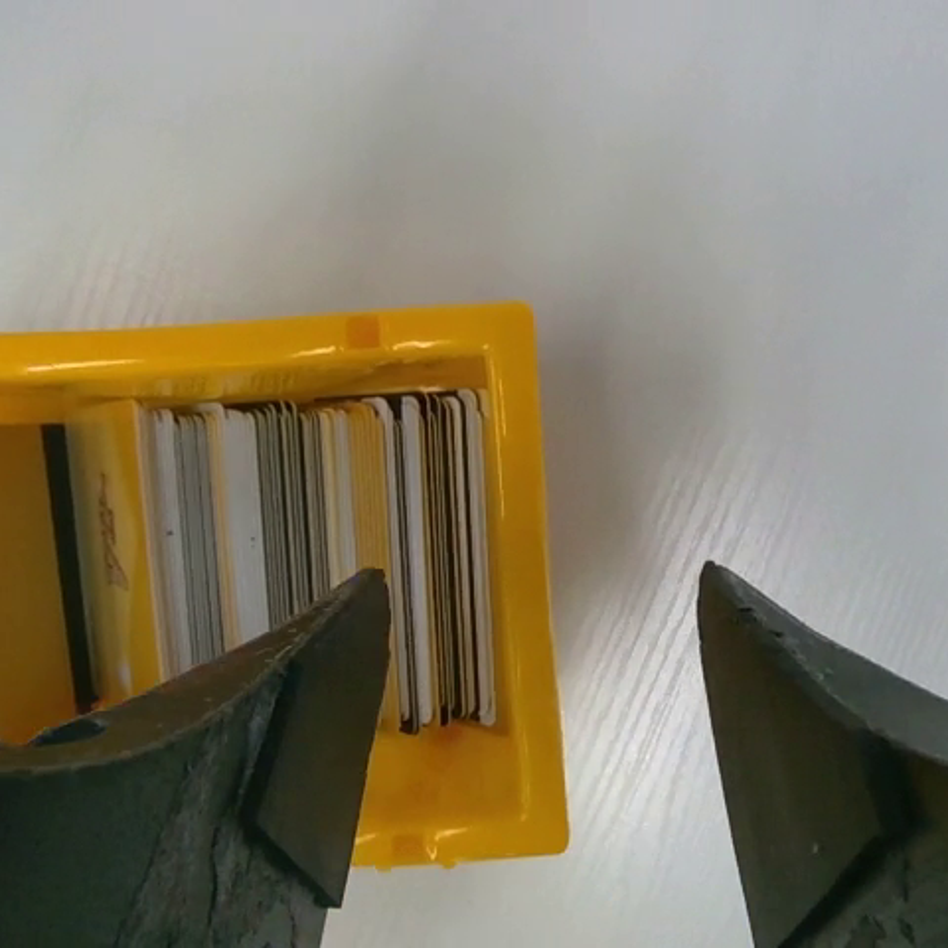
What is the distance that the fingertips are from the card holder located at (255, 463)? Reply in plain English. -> The distance from the fingertips to the card holder located at (255, 463) is 9.7 cm.
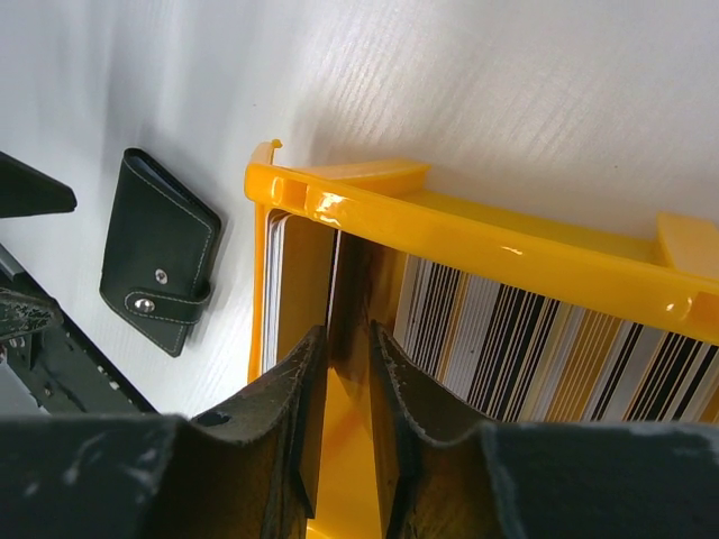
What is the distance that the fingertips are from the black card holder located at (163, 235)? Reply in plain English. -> The distance from the fingertips to the black card holder is 14.5 cm.
